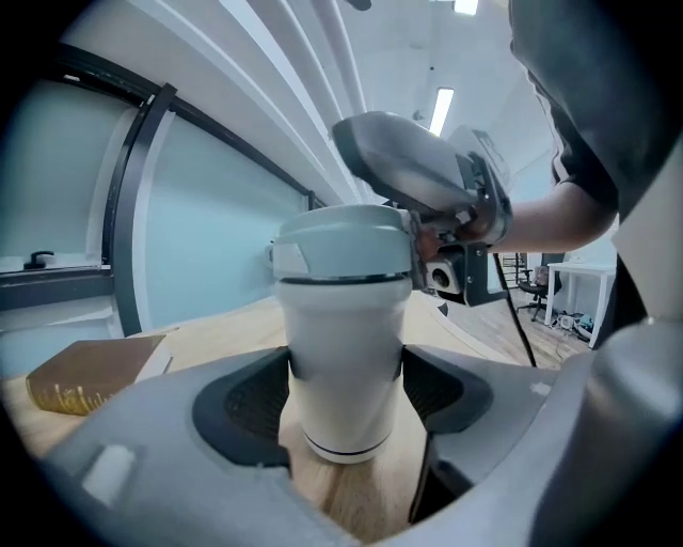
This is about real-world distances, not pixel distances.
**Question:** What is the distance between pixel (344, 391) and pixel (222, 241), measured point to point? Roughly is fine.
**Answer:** 1117 mm

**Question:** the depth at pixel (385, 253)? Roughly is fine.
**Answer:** 66 mm

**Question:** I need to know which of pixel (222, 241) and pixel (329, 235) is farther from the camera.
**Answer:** pixel (222, 241)

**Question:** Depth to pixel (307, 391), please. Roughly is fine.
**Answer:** 78 mm

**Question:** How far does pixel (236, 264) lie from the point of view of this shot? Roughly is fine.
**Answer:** 964 mm

